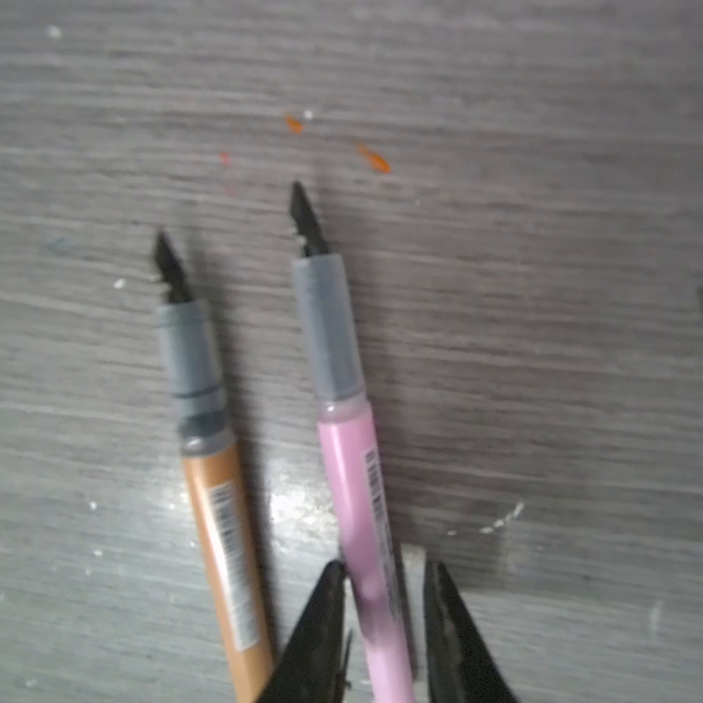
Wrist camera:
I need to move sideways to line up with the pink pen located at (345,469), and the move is 0.8cm left.
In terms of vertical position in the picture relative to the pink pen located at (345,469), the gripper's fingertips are further down.
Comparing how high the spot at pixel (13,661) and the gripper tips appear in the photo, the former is lower.
